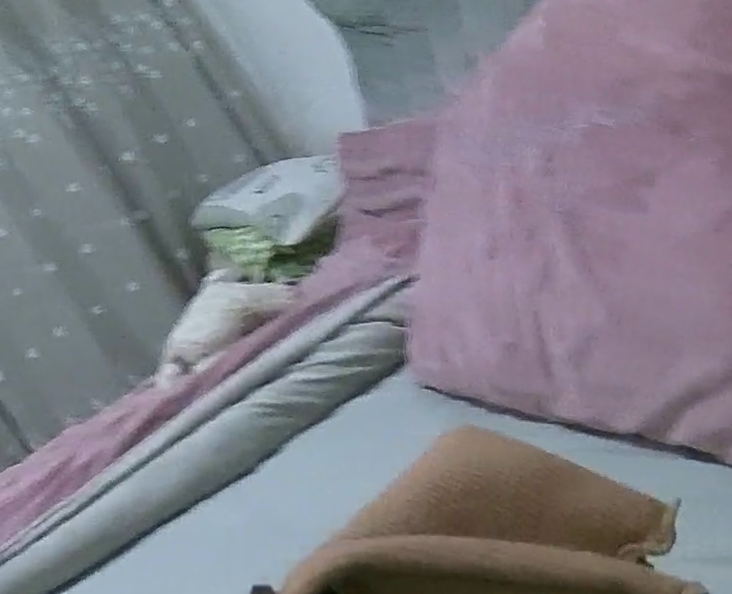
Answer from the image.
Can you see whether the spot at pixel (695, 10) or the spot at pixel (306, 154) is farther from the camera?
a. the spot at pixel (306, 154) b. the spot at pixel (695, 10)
a

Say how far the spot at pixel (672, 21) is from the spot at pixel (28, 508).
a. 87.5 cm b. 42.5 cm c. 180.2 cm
a

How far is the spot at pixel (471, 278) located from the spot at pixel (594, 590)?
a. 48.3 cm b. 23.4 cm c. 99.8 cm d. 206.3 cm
a

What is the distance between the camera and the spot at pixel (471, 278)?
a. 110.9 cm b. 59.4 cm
b

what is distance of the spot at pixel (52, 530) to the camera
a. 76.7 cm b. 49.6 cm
a

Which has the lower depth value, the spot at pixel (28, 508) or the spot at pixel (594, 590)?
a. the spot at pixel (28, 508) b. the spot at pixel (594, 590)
b

